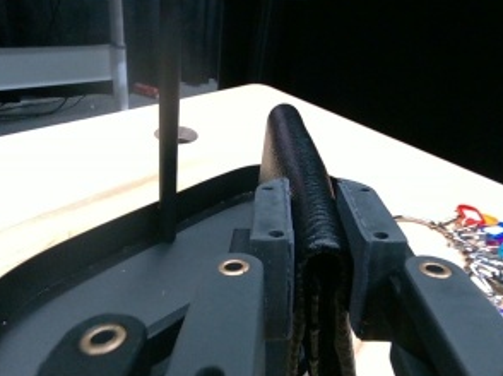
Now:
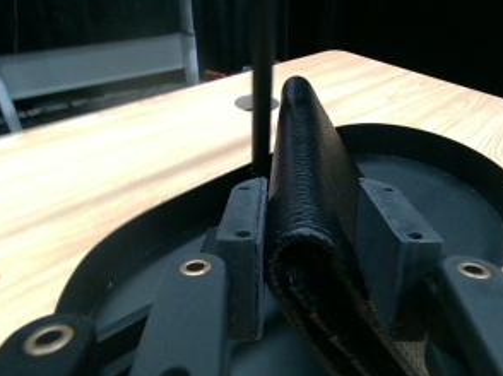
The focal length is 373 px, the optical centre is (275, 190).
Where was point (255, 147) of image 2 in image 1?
[162, 185]
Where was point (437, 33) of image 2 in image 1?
[356, 71]
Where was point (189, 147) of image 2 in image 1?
[102, 178]
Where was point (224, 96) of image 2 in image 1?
[145, 125]
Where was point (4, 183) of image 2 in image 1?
out of view
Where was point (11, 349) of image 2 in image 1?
on the gripper
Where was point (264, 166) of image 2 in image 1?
[171, 204]
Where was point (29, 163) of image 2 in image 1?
out of view
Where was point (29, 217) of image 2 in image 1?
out of view
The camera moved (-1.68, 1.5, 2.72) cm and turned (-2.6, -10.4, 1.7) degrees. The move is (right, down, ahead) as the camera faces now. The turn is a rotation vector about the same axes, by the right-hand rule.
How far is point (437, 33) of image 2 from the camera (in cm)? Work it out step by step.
In image 1: (356, 71)
Lens distortion: small
Corrected for the turn = (356, 71) rotated by (2.6, 10.4, -1.7) degrees = (428, 41)
Shift in x = 428 - 437 = -9 px, too small to triangulate
Estimated depth ≈ 116.8 cm
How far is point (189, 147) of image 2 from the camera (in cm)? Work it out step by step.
In image 1: (102, 178)
Lens distortion: small
Corrected for the turn = (102, 178) rotated by (2.6, 10.4, -1.7) degrees = (178, 166)
Shift in y = 166 - 147 = 19 px
Pixels from centre = 166 - 190 = -24 px
Depth = (focal length · move down - pixels from centre · move ahead) / shift = (373 · 1.5 - (-24) · 2.72) / 19 = (559.5 - (-65.28)) / 19 = 624.78 / 19 = 32.9 cm
